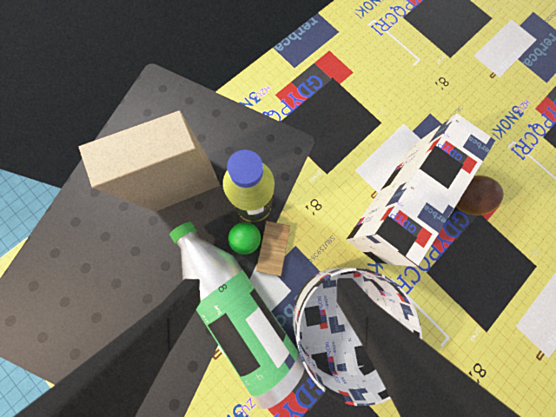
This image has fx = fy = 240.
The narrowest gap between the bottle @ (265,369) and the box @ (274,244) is 18 mm.
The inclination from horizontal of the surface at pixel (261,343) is 19 deg.
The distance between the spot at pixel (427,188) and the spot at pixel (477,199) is 114 mm.
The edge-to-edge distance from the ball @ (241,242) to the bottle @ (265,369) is 7 mm.
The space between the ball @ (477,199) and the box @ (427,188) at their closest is 25 mm.
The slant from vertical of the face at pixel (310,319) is 90 deg.
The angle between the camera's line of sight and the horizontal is 79 deg.
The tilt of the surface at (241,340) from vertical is 84 deg.
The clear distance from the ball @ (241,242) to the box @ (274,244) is 6 mm.
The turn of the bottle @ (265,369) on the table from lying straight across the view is 54 deg.
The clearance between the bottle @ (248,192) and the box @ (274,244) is 5 mm.
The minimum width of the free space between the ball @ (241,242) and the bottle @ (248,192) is 5 mm.
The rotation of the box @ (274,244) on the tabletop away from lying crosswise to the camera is 79 deg.
